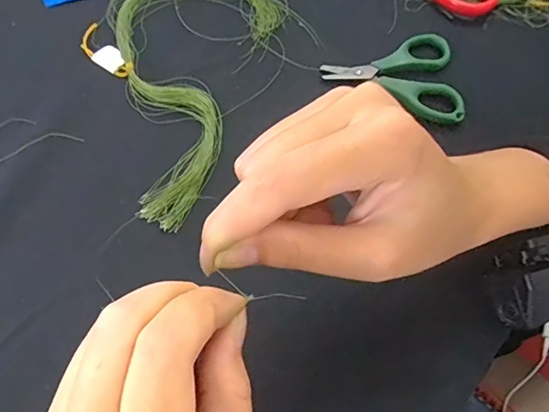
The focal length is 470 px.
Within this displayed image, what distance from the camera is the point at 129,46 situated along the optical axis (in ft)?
1.092

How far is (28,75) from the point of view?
312 mm

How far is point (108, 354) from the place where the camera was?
11.1cm

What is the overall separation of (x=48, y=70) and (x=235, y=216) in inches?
9.47

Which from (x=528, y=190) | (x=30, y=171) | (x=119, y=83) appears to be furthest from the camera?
(x=119, y=83)

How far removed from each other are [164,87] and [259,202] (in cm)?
20.2

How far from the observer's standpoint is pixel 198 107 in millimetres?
316

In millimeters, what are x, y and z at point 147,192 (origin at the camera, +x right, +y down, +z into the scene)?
(-79, -8, 283)

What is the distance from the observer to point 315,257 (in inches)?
6.39

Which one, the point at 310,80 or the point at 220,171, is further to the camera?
the point at 310,80

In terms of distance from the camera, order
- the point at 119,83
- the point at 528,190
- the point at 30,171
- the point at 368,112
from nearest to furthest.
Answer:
the point at 368,112, the point at 528,190, the point at 30,171, the point at 119,83

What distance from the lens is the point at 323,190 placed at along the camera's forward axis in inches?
5.89

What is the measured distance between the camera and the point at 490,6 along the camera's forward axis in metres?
0.390

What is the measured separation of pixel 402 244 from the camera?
0.164m

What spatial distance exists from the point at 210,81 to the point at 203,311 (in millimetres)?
238

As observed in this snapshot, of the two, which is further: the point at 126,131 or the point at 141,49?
the point at 141,49

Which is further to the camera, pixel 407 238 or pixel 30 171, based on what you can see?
pixel 30 171

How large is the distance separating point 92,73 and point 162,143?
0.076 metres

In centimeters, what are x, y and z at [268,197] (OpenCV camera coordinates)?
(-0.2, -0.2, 14.6)

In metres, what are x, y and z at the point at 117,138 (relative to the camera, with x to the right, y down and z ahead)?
(-0.103, -0.044, 0.299)

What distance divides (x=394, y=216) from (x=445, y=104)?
205 mm

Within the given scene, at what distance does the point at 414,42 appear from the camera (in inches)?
14.42

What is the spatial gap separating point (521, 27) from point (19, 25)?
38.2 centimetres
